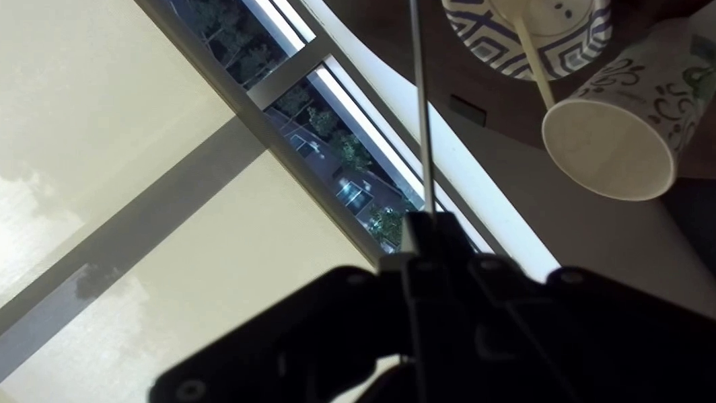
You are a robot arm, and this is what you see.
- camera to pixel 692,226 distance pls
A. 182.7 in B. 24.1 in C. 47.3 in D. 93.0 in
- C
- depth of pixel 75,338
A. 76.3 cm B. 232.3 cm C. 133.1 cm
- A
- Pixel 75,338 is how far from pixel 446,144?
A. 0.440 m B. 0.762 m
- B
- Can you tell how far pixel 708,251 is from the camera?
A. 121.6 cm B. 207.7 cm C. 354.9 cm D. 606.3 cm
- A
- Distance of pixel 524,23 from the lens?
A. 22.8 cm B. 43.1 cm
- B
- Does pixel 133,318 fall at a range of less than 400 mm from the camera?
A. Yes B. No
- B
